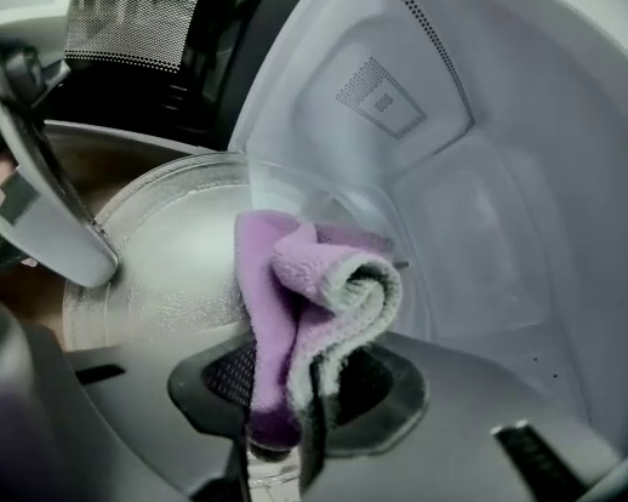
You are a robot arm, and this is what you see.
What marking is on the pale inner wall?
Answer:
Patches and a line of small perforated holes
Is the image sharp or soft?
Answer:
Somewhat soft and blurry
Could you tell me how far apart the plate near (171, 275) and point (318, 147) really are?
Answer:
around 19.0 cm
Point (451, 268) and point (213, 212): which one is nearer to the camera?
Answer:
point (213, 212)
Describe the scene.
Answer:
A gripper holds a folded purple cloth with a pale edge inside what looks like a microwave. A round, clear glass turntable lies beneath it, and pale grey walls curve around the right side. Part of the open front is visible on the left.
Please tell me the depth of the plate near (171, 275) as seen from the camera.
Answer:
around 10.8 cm
